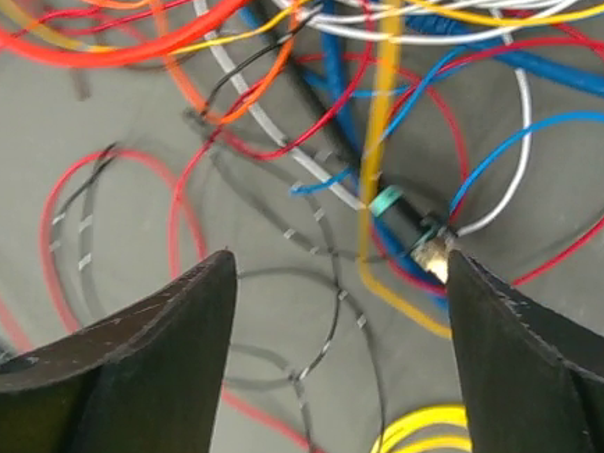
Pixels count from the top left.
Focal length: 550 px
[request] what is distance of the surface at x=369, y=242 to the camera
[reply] 0.207 m
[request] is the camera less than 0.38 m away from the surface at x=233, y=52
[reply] yes
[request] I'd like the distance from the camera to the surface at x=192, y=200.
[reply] 0.233 m
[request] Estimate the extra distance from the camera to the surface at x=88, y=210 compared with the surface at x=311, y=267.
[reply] 0.034 m
